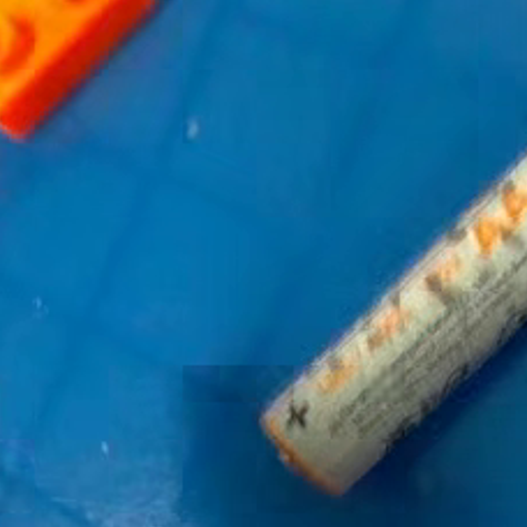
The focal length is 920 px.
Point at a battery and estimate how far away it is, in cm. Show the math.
Location: (451, 310)
Edge pixels: (407, 270), (490, 358)
Apparent size = √((490 - 407)² + (358 - 270)²) = 121 px
True size ≈ 1.4 cm
Depth = focal length · true size / apparent size = 920 · 1.4 / 121 = 10.6 cm
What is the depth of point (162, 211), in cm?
14.0
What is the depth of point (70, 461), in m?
0.138
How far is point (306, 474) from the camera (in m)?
0.122
